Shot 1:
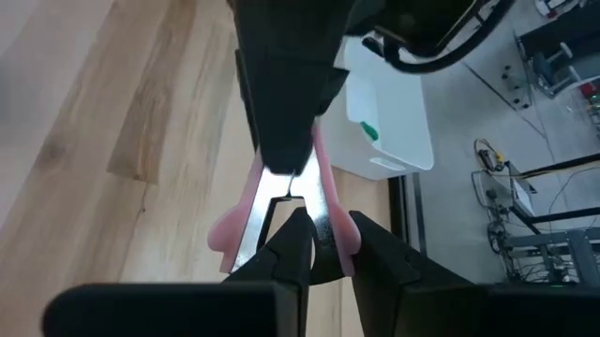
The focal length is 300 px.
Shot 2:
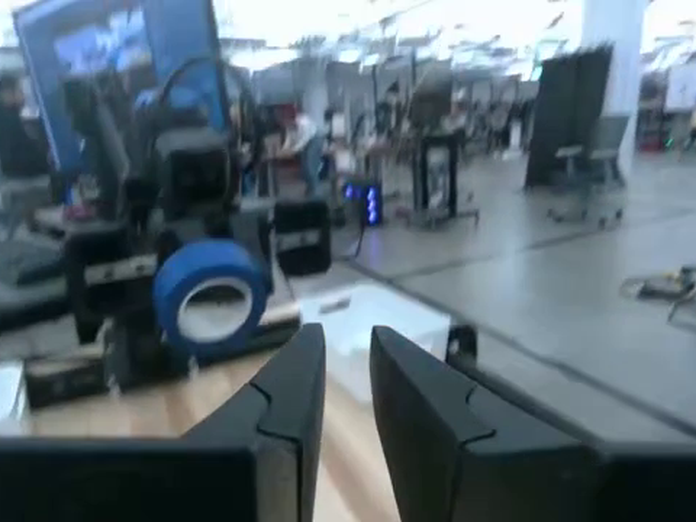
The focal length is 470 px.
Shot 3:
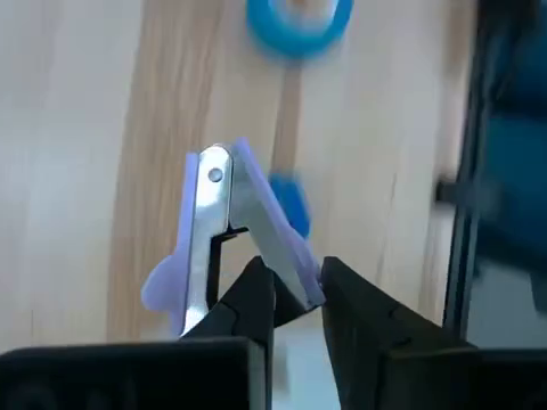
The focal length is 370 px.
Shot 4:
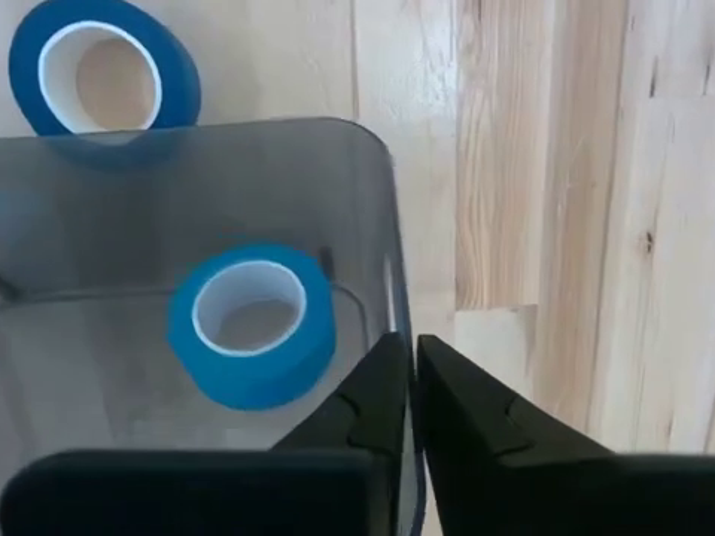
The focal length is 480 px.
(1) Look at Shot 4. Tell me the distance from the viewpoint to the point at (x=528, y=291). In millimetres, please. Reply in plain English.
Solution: Roughly 246 mm.
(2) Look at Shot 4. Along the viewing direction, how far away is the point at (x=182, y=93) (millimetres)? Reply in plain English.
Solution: I'd estimate 188 mm.
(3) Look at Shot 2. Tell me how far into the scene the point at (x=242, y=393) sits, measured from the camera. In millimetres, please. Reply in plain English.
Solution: It's about 70 mm away.
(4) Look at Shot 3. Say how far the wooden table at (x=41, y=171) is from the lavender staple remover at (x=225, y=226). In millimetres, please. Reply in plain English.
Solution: 149 mm or so.
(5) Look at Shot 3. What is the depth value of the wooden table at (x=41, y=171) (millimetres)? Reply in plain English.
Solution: It's 203 mm away.
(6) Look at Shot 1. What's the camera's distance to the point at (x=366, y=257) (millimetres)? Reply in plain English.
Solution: It's 77 mm away.
